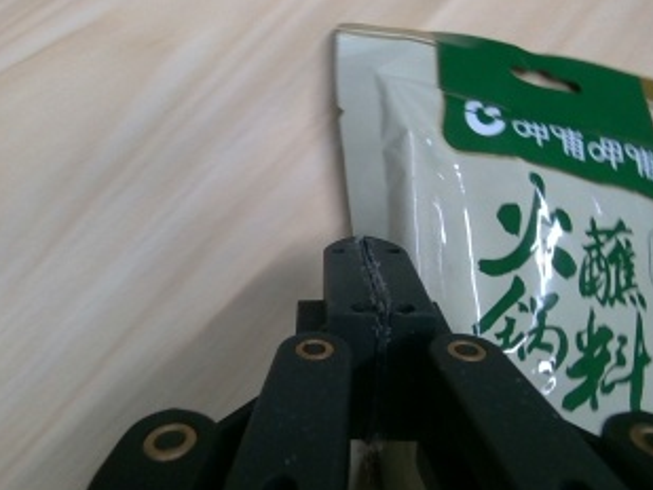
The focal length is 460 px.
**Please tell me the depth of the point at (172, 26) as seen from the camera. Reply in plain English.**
The estimated depth of the point at (172, 26) from the camera is 132 millimetres.

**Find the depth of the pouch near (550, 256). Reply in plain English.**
Relative to the camera, the pouch near (550, 256) sits at a depth of 101 millimetres.

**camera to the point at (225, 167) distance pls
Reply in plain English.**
From where the picture was taken, the point at (225, 167) is about 123 millimetres away.

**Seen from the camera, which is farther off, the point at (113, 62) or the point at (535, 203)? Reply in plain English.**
Of the two, the point at (113, 62) and the point at (535, 203), the farther is the point at (113, 62).

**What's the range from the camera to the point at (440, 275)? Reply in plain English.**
Relative to the camera, the point at (440, 275) sits at a depth of 99 millimetres.

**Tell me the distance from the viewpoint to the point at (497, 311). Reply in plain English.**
The scene depth at the point at (497, 311) is 98 millimetres.

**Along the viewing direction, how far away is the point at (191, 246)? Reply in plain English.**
From the lens, the point at (191, 246) is about 116 millimetres away.

